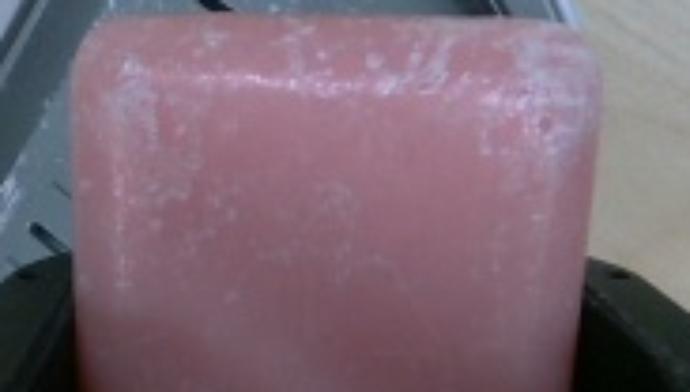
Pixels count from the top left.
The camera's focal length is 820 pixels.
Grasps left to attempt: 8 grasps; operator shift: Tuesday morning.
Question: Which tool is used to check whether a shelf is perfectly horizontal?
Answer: A spirit level

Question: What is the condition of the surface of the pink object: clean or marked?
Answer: Marked with whitish patches

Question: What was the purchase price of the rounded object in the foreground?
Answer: The price cannot be determined from the photo.

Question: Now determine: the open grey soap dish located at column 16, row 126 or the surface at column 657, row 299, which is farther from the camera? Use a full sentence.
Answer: For the open grey soap dish located at column 16, row 126 versus the surface at column 657, row 299, the deeper object is the open grey soap dish located at column 16, row 126.

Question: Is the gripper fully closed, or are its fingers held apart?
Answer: Open, with fingers apart

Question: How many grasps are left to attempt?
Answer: There are 8 grasps left to attempt.

